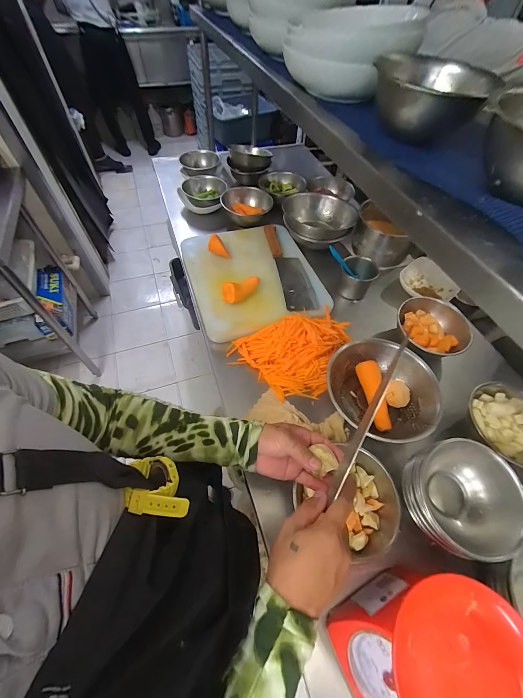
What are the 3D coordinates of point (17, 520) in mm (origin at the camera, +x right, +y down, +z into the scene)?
(-150, 106, 173)

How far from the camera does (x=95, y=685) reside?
0.508 feet

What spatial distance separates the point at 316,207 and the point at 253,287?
0.38 metres

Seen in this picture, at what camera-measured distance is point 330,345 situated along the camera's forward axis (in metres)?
0.64

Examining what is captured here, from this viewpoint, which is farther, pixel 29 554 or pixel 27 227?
pixel 27 227

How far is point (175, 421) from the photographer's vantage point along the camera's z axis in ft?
1.36

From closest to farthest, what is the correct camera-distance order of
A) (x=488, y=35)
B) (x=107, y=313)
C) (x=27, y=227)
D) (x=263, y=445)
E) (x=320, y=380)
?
(x=263, y=445)
(x=320, y=380)
(x=488, y=35)
(x=27, y=227)
(x=107, y=313)

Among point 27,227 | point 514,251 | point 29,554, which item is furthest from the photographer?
point 27,227

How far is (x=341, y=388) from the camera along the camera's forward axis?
2.086ft

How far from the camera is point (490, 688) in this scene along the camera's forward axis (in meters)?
0.29

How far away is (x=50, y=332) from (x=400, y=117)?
1.43 metres

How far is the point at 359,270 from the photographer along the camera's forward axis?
2.598ft

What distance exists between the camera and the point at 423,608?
0.32 metres

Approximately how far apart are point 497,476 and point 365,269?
0.56 meters

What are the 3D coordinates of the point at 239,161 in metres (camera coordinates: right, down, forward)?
(-0.081, -0.678, 1.016)

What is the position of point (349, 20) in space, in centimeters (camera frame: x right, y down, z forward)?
(13.4, -49.9, 42.8)

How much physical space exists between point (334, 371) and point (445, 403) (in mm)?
302

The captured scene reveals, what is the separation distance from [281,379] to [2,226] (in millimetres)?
1428

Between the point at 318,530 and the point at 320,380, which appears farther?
the point at 320,380

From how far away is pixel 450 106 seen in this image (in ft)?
1.04

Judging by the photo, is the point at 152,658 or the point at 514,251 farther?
the point at 514,251

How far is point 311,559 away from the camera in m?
0.28

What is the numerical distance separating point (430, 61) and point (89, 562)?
66.6 centimetres
